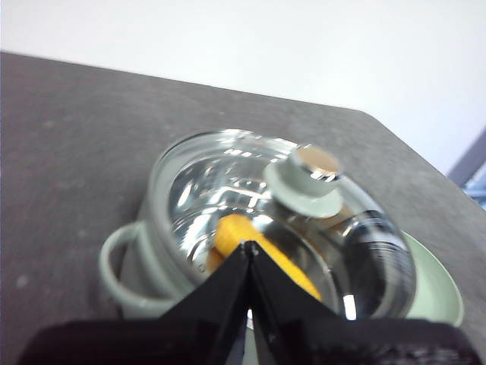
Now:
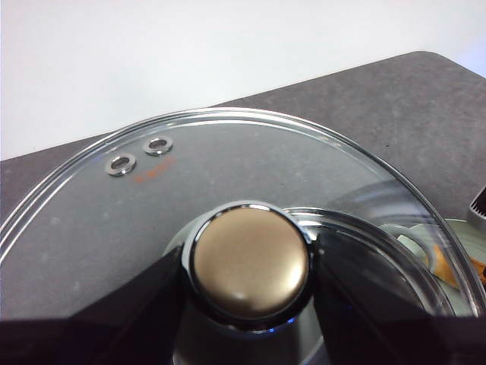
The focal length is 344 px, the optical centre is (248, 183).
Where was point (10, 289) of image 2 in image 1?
out of view
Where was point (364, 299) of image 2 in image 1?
on the gripper
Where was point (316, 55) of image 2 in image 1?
[285, 75]
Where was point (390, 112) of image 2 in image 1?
[335, 141]
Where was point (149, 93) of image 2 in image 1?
[129, 39]
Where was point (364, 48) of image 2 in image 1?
[323, 87]
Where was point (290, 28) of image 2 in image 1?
[273, 40]
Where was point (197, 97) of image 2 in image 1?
[172, 65]
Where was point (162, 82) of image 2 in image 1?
[146, 34]
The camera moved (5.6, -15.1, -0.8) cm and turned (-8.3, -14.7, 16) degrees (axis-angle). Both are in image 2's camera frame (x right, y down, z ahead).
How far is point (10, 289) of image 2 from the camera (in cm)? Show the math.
Match in image 1: out of view, so can't triangulate
Depth ≈ 15.7 cm
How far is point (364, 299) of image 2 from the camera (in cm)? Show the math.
Match in image 1: it moves with the camera, so can't triangulate
Depth ≈ 8.7 cm
